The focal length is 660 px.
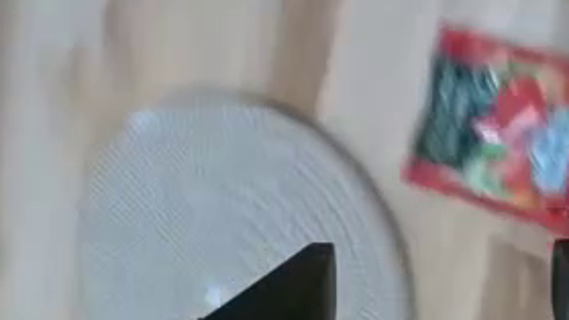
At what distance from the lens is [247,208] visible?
317 mm

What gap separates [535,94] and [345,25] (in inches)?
3.42

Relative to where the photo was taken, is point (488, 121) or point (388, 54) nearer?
point (488, 121)

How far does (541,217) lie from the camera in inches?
9.70

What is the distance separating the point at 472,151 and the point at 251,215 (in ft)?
0.364

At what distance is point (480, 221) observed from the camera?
0.865ft

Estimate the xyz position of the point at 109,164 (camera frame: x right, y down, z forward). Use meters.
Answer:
(-0.089, 0.002, 0.360)

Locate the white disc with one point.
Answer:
(243,276)

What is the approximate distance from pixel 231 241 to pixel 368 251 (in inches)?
2.84

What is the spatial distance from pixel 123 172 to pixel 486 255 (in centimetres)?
19.0

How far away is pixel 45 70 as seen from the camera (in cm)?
38.5

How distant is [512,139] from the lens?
248 mm

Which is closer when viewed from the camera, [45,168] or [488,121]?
[488,121]

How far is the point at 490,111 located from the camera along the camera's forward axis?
9.87 inches

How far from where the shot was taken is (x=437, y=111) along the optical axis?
0.263 metres

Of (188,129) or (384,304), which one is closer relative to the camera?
(384,304)

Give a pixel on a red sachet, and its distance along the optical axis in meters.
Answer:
(521, 153), 0.246 meters

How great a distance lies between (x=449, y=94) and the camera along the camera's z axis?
0.260m

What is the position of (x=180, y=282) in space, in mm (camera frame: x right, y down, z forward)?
(-51, 62, 347)
